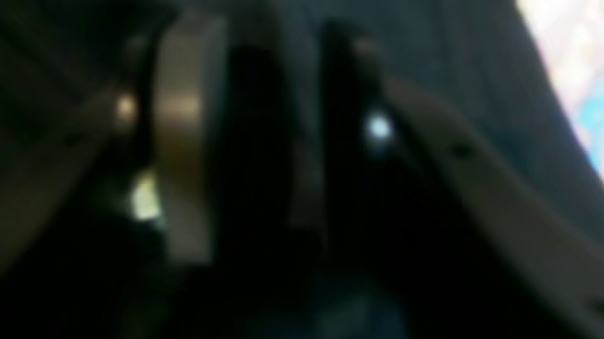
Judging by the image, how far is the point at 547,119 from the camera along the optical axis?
5.60 inches

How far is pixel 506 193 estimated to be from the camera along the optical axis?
2.98 inches

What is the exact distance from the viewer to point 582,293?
0.203ft

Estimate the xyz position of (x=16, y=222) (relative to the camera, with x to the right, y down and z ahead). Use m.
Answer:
(-0.034, 0.006, 0.068)

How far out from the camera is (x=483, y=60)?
134 mm

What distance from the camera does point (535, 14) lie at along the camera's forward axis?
0.146 m

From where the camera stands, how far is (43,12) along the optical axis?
0.410 ft

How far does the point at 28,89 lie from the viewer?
4.94 inches

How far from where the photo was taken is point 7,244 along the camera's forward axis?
64 mm

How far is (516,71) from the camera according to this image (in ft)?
0.450

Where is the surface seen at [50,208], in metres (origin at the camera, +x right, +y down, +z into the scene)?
(-0.031, 0.005, 0.070)

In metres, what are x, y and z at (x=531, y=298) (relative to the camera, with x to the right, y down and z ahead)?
(0.023, 0.013, 0.062)
